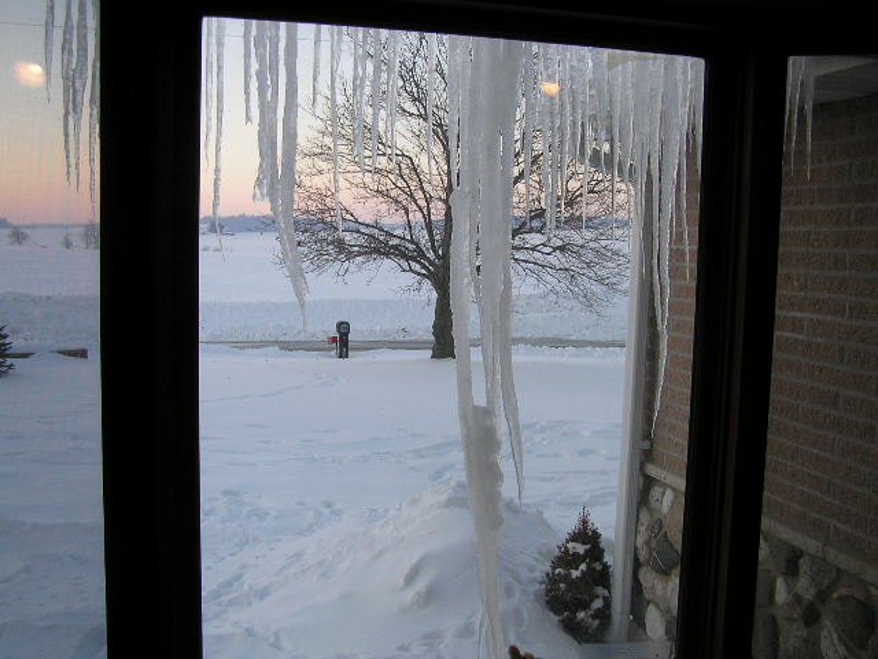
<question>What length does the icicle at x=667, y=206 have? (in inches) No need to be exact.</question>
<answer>approximately 46 in</answer>
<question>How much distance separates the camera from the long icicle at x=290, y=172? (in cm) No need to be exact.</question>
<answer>approximately 285 cm</answer>
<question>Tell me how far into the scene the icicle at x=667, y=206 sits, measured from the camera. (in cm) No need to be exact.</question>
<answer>approximately 354 cm</answer>
